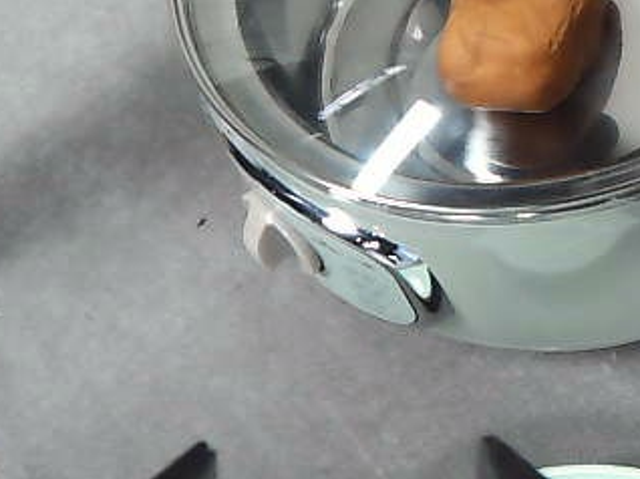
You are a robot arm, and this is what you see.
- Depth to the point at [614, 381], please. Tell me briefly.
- About 0.36 m from the camera.
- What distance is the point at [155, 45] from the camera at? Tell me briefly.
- Roughly 0.51 m from the viewpoint.
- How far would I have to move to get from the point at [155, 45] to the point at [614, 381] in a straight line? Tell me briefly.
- Best guess: 0.31 m.
